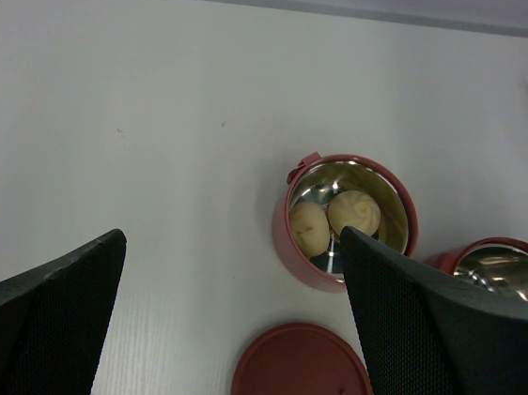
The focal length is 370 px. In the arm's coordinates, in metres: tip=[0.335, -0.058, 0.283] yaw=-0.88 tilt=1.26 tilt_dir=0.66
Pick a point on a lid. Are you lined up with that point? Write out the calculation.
Lid: pixel (299, 369)
Spot straight below the gripper: (207, 299)
Error right in the image ≈ 0.098 m
Error up in the image ≈ -0.070 m
Image right, in the arm's axes = (cos(yaw), sin(yaw)) = (cos(-0.88), sin(-0.88)) = (0.637, -0.771)
Image up, in the arm's axes = (-sin(yaw), cos(yaw)) = (0.771, 0.637)
Move = error right · image right + error up · image up = 0.098 · (0.637, -0.771) + (-0.070) · (0.771, 0.637) = (0.008, -0.120) m
Target = tip + move = (0.335, -0.058) + (0.008, -0.120) = (0.343, -0.178) m
Distance to move = √(0.008² + (-0.120)²) = 0.120 m
Lined up (within 0.02 m)? 0.120 ≥ 0.02, so no
